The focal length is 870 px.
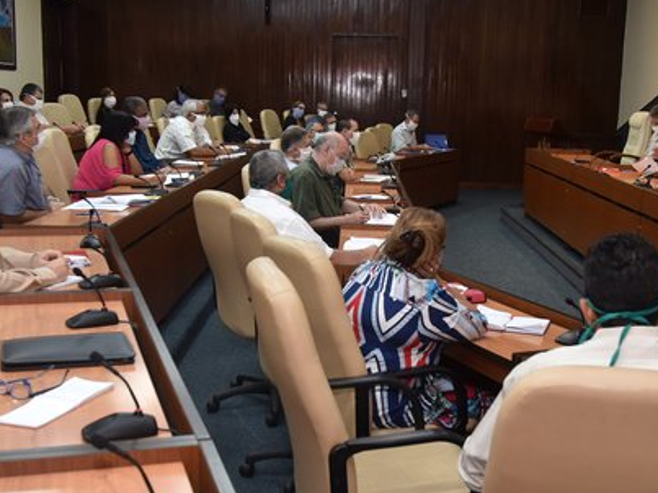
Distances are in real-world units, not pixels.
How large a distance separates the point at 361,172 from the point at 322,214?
2874 mm

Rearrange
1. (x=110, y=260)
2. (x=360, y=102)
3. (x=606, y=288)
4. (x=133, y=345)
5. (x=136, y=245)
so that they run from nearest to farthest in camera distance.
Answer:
(x=606, y=288), (x=133, y=345), (x=110, y=260), (x=136, y=245), (x=360, y=102)

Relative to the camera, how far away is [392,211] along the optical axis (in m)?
5.40

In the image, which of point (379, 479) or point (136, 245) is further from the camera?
point (136, 245)

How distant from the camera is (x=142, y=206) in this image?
15.6ft

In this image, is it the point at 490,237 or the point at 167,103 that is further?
the point at 167,103

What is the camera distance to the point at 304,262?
2.26m

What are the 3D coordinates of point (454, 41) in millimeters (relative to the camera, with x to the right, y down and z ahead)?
(1899, -3081, 13203)

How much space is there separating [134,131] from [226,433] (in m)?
3.64

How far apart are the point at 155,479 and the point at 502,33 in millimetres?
12410

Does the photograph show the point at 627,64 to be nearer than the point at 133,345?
No

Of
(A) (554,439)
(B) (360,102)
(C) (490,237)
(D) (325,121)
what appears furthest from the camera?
(B) (360,102)

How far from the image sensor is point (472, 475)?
1.78m

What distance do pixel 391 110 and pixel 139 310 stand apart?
37.4ft

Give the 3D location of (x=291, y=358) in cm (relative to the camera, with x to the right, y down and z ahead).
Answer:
(-8, 24, 186)

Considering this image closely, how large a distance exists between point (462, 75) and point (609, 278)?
467 inches

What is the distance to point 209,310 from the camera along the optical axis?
225 inches

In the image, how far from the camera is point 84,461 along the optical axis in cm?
156

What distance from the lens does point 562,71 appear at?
1299 centimetres

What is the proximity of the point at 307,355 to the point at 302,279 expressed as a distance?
1.49 ft

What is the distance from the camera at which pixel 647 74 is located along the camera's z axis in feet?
38.1

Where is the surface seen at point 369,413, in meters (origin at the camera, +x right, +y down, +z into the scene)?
(0.12, 0.47, 2.43)

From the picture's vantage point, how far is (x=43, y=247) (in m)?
3.74
